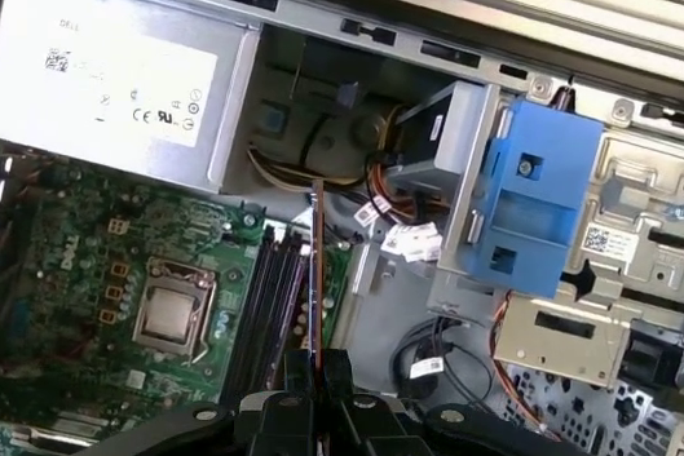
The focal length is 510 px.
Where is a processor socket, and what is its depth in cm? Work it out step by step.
Position in the image: (179, 290)
Endpoints: (168, 352), (186, 265)
Span in the image = √((186 − 168)² + (352 − 265)²) = 89 px
Real span ≈ 6.7 cm
Distance from the camera = focal length × real span ÷ span in the image = 510 × 6.7 ÷ 89 = 38.4 cm
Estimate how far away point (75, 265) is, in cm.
37.9
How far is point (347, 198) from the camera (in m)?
0.374
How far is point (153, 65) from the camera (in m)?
0.230
